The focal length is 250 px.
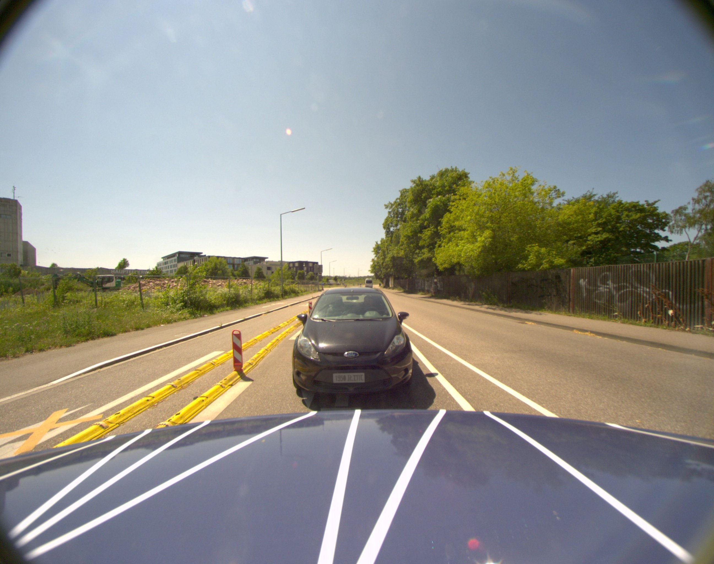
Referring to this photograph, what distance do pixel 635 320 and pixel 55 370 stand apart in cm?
1601

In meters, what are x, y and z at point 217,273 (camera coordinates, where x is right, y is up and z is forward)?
(-35.80, 2.81, 63.64)

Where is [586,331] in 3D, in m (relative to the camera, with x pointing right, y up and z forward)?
(7.37, -1.51, 8.08)

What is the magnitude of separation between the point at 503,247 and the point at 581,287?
4935 mm

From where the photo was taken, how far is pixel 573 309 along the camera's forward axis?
428 inches

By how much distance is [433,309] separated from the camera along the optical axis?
50.6ft

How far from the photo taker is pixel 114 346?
6.88 m

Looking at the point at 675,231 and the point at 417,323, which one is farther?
the point at 675,231

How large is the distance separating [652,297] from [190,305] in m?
17.6

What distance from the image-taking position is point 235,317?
12.2 meters

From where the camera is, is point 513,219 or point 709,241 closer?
point 513,219

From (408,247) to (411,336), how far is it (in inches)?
816

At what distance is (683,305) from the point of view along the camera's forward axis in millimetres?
7368

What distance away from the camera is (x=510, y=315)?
12.0 meters

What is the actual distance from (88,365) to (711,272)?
1560cm

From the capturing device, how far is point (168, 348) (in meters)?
6.61

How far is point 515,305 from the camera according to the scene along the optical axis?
1423 centimetres

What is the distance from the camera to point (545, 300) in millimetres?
12344

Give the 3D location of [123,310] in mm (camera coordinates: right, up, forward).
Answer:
(-11322, -1238, 12086)

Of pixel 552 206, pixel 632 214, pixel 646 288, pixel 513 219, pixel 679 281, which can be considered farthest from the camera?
pixel 632 214

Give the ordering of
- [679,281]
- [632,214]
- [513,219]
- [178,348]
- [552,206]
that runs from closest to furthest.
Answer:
1. [178,348]
2. [679,281]
3. [552,206]
4. [513,219]
5. [632,214]

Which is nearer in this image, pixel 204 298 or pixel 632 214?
pixel 204 298

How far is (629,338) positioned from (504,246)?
1058 centimetres
